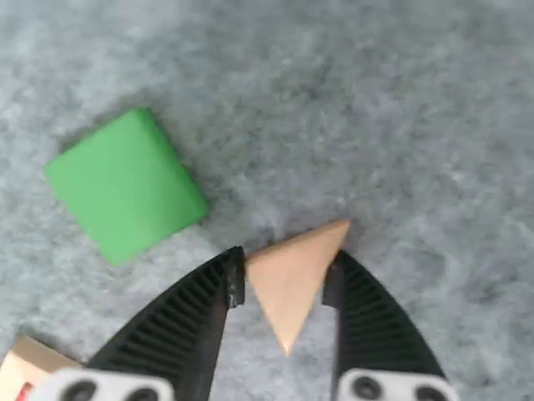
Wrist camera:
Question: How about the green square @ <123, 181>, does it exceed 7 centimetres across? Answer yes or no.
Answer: No

